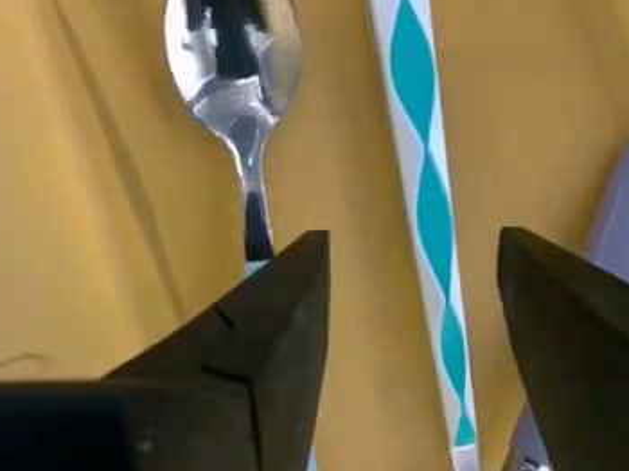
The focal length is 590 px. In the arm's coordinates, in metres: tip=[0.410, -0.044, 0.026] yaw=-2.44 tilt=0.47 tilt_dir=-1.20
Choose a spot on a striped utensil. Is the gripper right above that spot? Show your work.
Striped utensil: pixel (419, 204)
Going straight down, the gripper lands at: (390, 253)
Offset right in the picture ≈ 0.006 m
Offset up in the picture ≈ 0.012 m
Picture right, in the arm's axes = (cos(yaw), sin(yaw)) = (cos(-2.44), sin(-2.44)) = (-0.764, -0.645)
Picture up, in the arm's axes = (-sin(yaw), cos(yaw)) = (0.645, -0.764)
Move = offset right × picture right + offset up × picture up = 0.006 × (-0.764, -0.645) + 0.012 × (0.645, -0.764) = (0.003, -0.013) m
Target = tip + move = (0.410, -0.044) + (0.003, -0.013) = (0.413, -0.057) m
Distance to move = √(0.003² + (-0.013)²) = 0.013 m
Lined up (within 0.02 m)? 0.013 < 0.02, so yes
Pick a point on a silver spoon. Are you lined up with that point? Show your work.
Silver spoon: pixel (232, 22)
Going straight down, the gripper lands at: (390, 253)
Offset right in the picture ≈ -0.038 m
Offset up in the picture ≈ 0.050 m
Picture right, in the arm's axes = (cos(yaw), sin(yaw)) = (cos(-2.44), sin(-2.44)) = (-0.764, -0.645)
Picture up, in the arm's axes = (-sin(yaw), cos(yaw)) = (0.645, -0.764)
Move = offset right × picture right + offset up × picture up = -0.038 × (-0.764, -0.645) + 0.050 × (0.645, -0.764) = (0.061, -0.014) m
Target = tip + move = (0.410, -0.044) + (0.061, -0.014) = (0.471, -0.058) m
Distance to move = √(0.061² + (-0.014)²) = 0.063 m
Lined up (within 0.02 m)? 0.063 ≥ 0.02, so no
